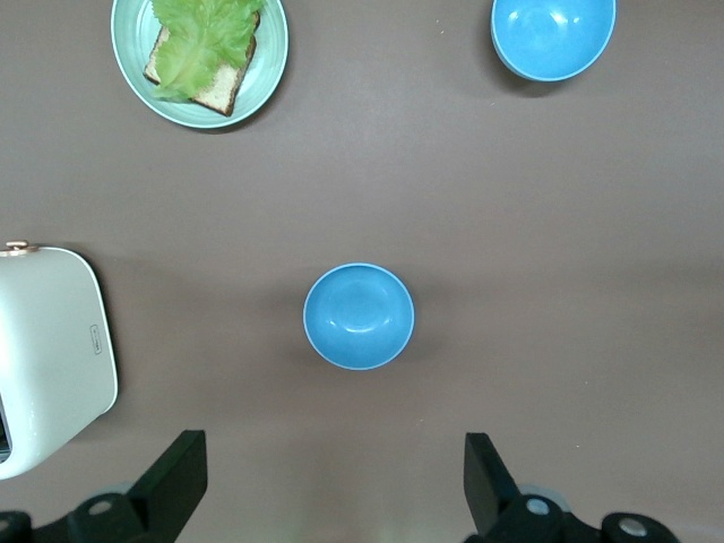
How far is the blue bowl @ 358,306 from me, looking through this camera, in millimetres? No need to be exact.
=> About 576 millimeters.
